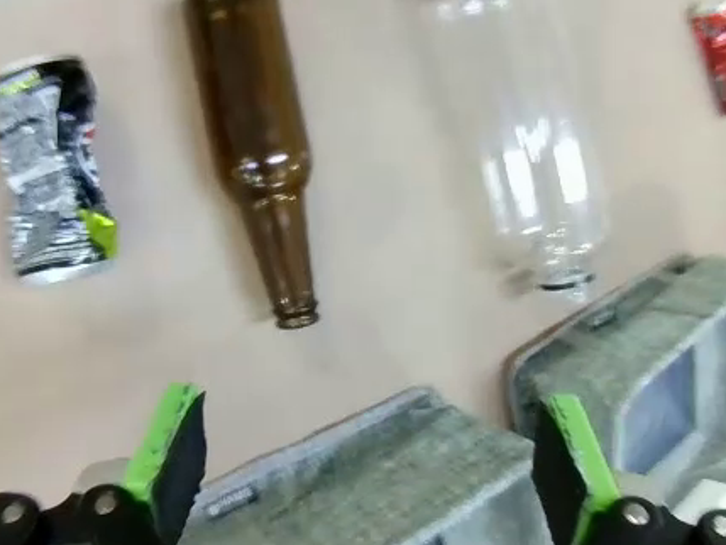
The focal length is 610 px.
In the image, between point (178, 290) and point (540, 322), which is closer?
point (178, 290)

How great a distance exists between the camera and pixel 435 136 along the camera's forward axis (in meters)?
0.413

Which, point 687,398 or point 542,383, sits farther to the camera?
point 687,398

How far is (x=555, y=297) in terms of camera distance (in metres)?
0.475

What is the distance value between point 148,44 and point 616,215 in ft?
1.326

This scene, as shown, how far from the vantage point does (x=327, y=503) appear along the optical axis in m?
0.328

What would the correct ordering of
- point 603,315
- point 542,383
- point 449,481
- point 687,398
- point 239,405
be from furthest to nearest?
point 687,398
point 603,315
point 542,383
point 239,405
point 449,481

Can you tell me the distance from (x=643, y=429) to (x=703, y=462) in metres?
0.111

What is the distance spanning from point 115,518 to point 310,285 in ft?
0.791

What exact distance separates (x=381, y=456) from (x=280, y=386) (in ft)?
0.245

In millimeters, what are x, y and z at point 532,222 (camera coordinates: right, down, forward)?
(130, -38, 458)

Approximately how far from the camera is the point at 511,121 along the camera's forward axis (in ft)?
1.463

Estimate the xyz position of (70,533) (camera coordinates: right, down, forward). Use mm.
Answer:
(-54, 49, 98)

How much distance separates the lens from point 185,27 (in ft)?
1.075

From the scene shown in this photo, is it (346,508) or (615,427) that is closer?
(346,508)

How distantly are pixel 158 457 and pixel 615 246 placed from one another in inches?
18.75

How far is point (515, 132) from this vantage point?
0.448 metres

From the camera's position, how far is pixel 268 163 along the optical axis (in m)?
0.310

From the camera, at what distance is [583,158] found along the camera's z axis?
0.487m

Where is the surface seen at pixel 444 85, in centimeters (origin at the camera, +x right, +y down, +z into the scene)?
(5.8, -13.1, 41.5)

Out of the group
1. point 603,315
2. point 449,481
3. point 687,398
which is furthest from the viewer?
point 687,398

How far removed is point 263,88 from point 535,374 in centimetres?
27.8

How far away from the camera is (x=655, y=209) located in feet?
1.772
